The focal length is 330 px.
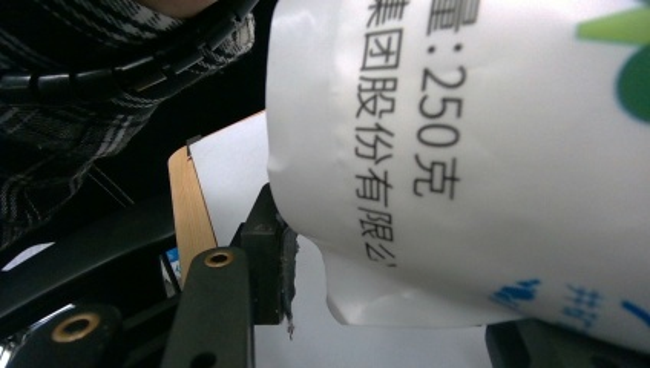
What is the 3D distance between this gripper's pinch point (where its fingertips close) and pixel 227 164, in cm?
25.8

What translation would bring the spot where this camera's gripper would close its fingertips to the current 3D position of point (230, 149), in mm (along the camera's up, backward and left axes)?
(47, -252, 111)

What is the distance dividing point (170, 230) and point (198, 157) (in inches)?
3.43

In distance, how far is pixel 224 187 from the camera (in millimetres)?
319

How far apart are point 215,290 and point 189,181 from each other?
33.3cm

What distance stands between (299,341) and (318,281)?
3.7 centimetres

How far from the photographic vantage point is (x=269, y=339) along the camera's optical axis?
0.184m

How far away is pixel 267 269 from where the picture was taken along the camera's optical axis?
8.4cm

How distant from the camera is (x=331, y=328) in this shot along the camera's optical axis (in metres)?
0.179

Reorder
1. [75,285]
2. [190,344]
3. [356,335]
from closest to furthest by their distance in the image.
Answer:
[190,344] < [356,335] < [75,285]

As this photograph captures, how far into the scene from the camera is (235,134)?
1.265 ft

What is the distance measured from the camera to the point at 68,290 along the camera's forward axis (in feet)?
1.119

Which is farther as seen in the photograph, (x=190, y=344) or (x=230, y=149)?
(x=230, y=149)

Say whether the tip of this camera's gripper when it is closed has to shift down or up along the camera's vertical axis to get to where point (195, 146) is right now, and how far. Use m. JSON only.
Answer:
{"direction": "up", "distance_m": 0.054}

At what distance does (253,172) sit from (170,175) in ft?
0.487

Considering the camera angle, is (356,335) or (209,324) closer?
(209,324)

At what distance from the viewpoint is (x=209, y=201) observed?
316 mm

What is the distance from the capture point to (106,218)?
1.297ft

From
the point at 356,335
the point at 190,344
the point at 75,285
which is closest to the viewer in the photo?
the point at 190,344

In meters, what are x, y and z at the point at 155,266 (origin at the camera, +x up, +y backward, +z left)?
(-0.091, -0.370, 0.188)

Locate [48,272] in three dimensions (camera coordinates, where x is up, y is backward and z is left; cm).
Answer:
(-9.3, -35.0, 29.2)

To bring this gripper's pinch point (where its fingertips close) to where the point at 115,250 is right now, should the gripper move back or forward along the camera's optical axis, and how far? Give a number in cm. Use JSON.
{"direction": "forward", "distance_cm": 24.0}

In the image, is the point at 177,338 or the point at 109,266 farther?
the point at 109,266

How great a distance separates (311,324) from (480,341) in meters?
0.085

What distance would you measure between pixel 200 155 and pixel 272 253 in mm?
328

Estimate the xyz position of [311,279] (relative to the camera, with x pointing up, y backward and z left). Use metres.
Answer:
(-0.059, -0.206, 0.007)

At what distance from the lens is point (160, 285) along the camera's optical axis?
0.388 m
